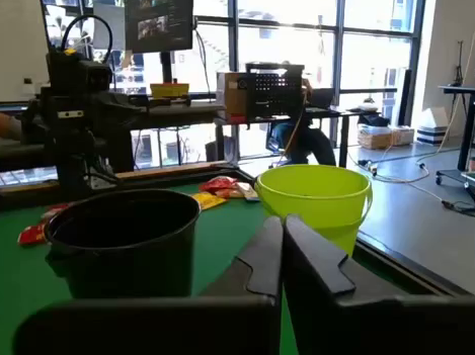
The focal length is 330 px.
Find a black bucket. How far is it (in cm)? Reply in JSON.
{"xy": [120, 237], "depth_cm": 39.9}
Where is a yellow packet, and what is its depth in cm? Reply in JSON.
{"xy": [208, 199], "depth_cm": 65.9}
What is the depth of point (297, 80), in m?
2.623
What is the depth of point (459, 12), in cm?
430.8
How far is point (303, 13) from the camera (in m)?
3.715
